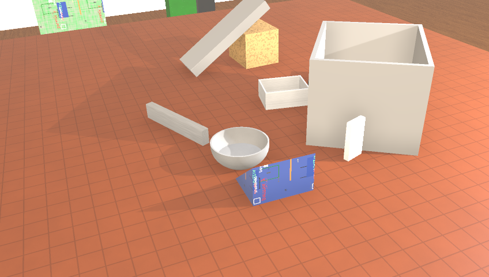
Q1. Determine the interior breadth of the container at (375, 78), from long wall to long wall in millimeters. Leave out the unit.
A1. 137

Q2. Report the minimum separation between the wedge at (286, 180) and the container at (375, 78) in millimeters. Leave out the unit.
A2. 56

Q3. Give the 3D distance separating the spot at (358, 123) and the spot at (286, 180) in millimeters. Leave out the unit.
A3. 131

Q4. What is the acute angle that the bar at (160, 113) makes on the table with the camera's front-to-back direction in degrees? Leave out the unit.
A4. 45

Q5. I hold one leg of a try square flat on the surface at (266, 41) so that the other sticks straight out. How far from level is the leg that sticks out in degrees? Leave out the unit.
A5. 0

